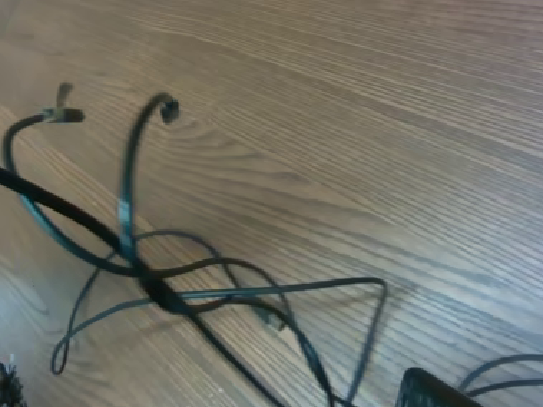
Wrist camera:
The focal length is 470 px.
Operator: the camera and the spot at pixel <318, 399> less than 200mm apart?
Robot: no
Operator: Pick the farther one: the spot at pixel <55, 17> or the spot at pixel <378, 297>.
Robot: the spot at pixel <55, 17>
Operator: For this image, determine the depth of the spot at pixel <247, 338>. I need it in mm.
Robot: 416mm
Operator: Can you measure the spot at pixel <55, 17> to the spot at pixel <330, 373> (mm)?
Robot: 663mm
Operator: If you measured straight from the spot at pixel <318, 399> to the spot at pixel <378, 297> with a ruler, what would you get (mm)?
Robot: 95mm
